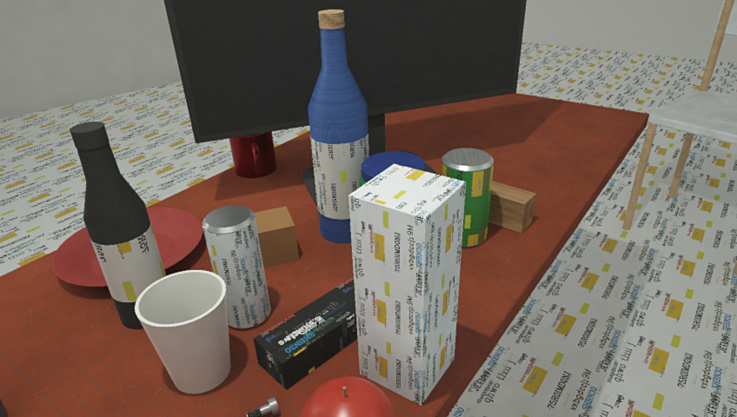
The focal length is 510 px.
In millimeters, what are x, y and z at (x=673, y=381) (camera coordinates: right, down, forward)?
(793, 451, 1320)

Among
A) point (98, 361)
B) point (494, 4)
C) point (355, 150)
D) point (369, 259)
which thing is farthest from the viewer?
point (494, 4)

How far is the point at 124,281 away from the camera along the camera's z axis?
0.540 metres

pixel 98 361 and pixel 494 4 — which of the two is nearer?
pixel 98 361

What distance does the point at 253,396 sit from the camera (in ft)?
1.599

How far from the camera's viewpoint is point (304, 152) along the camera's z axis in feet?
3.258

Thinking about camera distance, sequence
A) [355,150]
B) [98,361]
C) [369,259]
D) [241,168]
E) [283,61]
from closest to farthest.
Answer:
1. [369,259]
2. [98,361]
3. [355,150]
4. [283,61]
5. [241,168]

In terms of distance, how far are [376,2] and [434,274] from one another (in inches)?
18.54

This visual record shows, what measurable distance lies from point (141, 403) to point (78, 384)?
0.254ft

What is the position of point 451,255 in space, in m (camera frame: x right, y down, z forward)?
(0.071, 0.041, 0.434)

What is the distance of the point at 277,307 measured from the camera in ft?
1.960

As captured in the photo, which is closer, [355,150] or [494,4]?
[355,150]

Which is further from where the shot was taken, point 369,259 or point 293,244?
point 293,244

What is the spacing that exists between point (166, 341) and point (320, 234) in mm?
316

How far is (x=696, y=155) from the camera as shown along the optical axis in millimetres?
2502

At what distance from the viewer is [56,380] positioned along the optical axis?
51.3 centimetres

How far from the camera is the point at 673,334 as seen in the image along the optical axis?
4.802 ft

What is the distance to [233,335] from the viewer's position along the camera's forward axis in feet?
1.837

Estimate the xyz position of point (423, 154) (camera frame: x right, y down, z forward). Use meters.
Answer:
(0.105, -0.103, 0.965)

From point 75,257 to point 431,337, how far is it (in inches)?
20.07

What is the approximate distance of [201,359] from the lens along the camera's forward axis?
46.7 cm

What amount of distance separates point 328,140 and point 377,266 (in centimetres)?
25.8

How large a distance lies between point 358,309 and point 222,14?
17.39 inches
